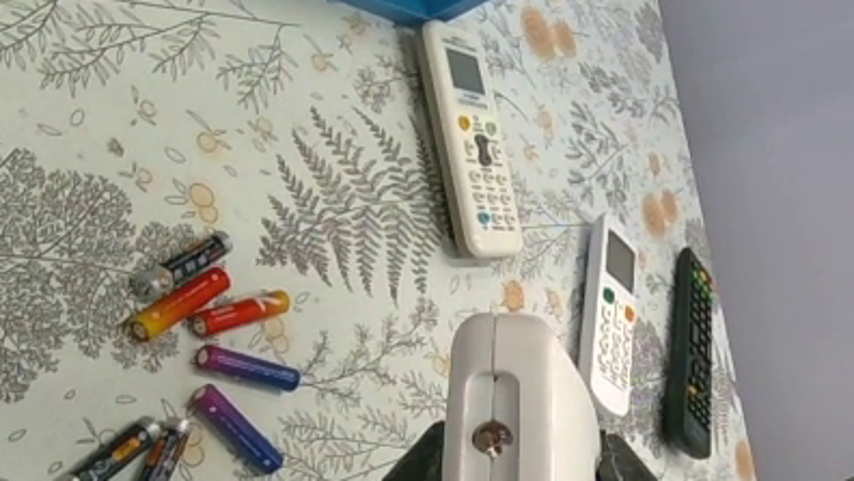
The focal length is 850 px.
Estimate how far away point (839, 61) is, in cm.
76.7
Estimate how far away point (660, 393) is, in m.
0.65
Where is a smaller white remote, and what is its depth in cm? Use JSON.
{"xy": [609, 290], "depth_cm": 56.8}
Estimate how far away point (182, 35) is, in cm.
34.3
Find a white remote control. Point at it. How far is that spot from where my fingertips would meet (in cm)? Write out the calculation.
Where the fingertips would meet: pixel (529, 449), depth ≈ 14.9 cm
White remote control: pixel (475, 160), depth ≈ 46.0 cm
Forward = object depth - fingertip depth = 46.0 - 14.9 = 31.1 cm
Right of the fingertips ≈ -3.2 cm
Down from the fingertips ≈ -11.9 cm
Total distance = √(forward² + right² + down²) = √(31.1² + (-3.2)² + (-11.9)²) = 33.5 cm
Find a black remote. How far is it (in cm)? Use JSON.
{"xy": [691, 354], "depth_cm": 66.7}
